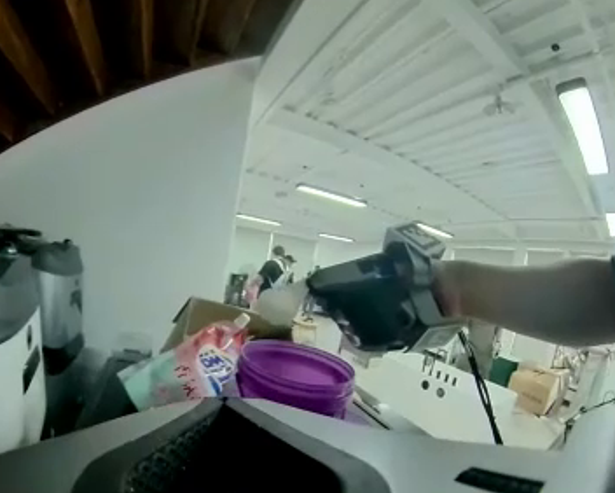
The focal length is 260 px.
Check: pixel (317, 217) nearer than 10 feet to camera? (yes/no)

no

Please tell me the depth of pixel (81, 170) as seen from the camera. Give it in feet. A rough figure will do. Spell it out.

three feet

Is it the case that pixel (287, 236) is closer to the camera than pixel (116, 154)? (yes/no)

no

